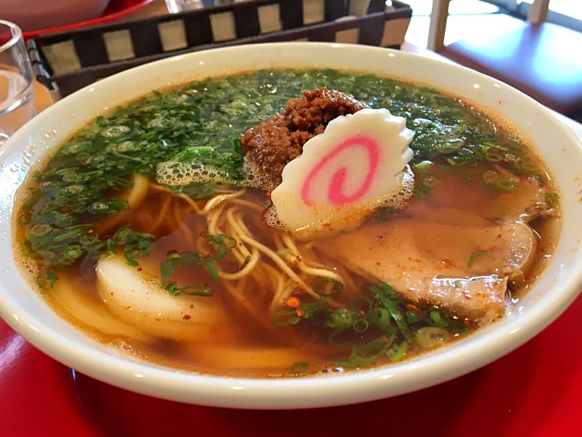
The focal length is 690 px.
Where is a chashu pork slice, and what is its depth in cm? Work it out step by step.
Location: (440, 261)
Endpoints: (318, 247), (527, 269)
Apparent span = sqrt((527 - 318)^2 + (269 - 247)^2) = 210 px
Physical span: about 7.3 cm
Distance = focal length * physical span / apparent span = 690 * 7.3 / 210 = 24.0 cm
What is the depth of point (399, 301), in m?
0.228
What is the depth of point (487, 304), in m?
0.215
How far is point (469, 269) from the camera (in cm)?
23.7
